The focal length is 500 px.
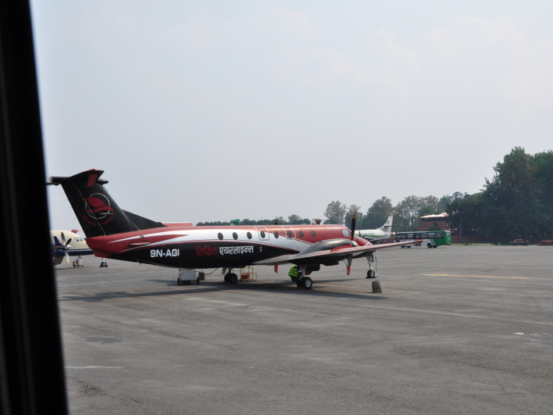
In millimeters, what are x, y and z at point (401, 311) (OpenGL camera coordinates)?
(4587, -3809, -18270)

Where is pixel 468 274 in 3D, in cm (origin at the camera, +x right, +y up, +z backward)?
(1331, -467, -3478)

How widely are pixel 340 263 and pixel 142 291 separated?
1100 inches

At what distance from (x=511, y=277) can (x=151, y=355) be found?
27.7 metres

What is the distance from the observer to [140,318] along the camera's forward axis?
17004mm

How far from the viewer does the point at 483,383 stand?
9144 millimetres

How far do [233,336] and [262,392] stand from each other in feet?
17.3

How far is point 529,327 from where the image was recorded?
15013 mm

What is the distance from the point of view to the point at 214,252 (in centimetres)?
2637

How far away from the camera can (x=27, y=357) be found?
112 inches

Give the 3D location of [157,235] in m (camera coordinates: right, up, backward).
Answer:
(-5.90, -1.40, -24.38)

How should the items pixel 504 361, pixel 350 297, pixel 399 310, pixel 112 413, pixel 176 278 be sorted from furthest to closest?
pixel 176 278 → pixel 350 297 → pixel 399 310 → pixel 504 361 → pixel 112 413

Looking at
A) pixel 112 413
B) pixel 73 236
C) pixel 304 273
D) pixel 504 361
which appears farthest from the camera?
pixel 73 236

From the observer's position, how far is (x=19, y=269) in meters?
2.82

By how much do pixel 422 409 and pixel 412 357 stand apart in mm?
3473

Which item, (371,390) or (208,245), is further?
(208,245)

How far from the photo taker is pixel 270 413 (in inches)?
297

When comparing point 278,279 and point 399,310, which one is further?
point 278,279

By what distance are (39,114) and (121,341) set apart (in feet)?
36.5

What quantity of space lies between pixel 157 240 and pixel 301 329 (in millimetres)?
11721

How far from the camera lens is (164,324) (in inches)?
619

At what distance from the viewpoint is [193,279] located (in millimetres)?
28754
